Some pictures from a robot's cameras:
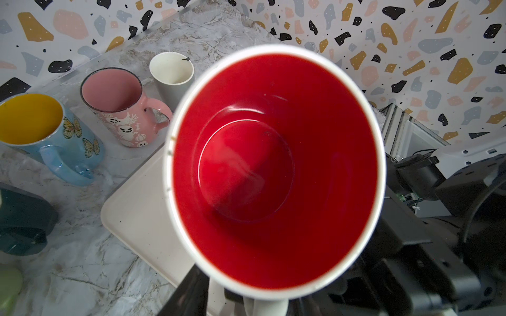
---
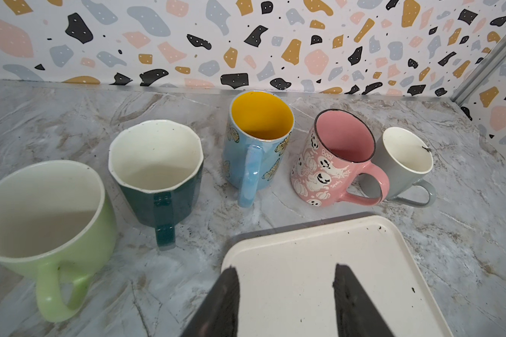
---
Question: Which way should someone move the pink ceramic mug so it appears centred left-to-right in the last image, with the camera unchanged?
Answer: left

